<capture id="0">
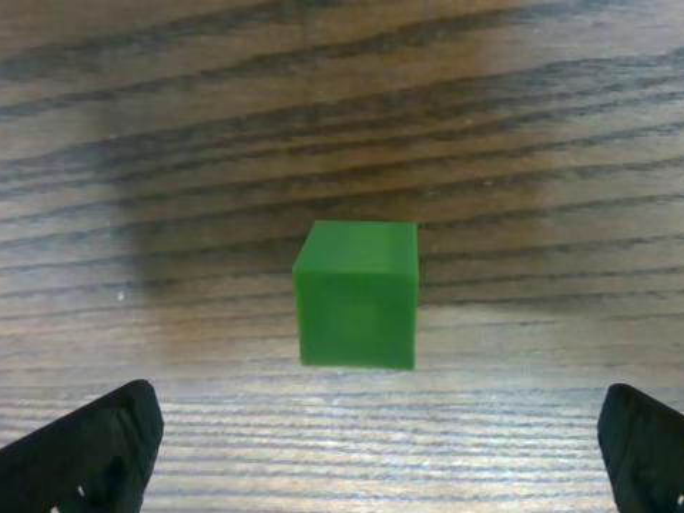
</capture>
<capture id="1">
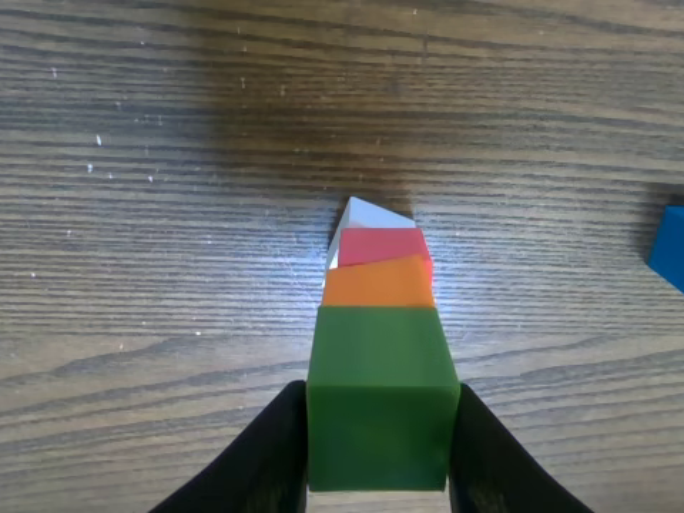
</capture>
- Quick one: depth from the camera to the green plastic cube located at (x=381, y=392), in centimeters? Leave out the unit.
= 8
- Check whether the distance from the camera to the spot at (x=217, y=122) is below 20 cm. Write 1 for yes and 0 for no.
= 1
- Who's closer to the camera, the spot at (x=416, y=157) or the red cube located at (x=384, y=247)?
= red cube located at (x=384, y=247)
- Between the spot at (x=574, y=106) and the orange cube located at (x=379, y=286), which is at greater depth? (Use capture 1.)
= spot at (x=574, y=106)
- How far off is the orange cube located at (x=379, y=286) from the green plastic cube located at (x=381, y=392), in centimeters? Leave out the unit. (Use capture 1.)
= 3
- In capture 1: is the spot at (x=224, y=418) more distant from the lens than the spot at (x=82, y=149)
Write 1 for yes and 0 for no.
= 1
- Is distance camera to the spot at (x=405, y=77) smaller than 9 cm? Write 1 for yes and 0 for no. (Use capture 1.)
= 0
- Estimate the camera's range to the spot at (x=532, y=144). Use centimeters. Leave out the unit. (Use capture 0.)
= 10
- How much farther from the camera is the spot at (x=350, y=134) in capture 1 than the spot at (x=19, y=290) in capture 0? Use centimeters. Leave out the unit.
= 2
